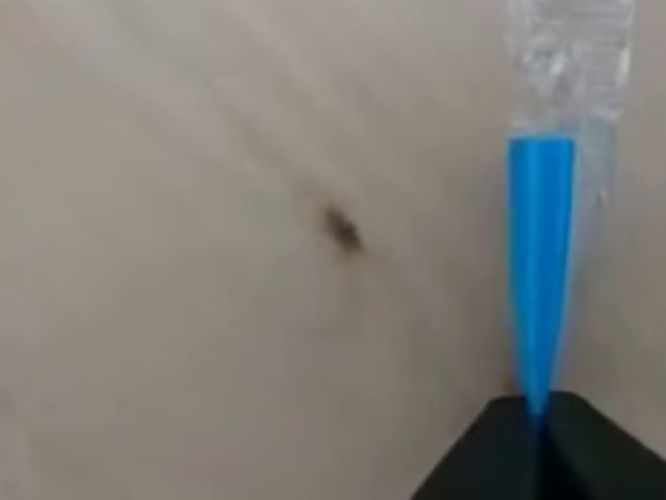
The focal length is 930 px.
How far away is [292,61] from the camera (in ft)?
0.344

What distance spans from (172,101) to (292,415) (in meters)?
0.038

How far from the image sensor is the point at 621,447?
0.085 m

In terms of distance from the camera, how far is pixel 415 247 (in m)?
0.106

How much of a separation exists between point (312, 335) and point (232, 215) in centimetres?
1.7

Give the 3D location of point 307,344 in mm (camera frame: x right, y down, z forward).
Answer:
(-3, 11, 108)

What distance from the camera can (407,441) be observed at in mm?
108

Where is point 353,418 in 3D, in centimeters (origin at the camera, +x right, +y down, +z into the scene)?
(0.3, 2.0, 10.9)

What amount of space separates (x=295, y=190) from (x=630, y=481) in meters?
0.050

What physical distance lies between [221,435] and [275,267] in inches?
0.83

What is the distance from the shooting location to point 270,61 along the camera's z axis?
0.105 metres

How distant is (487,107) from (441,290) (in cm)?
2.1

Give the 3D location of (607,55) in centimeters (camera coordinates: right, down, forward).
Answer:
(3.1, -2.2, 10.2)

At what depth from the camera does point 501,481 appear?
78mm

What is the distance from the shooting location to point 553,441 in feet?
0.288

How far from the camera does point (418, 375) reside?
0.352 ft

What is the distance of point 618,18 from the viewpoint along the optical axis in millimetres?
101

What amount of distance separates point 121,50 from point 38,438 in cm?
4.6
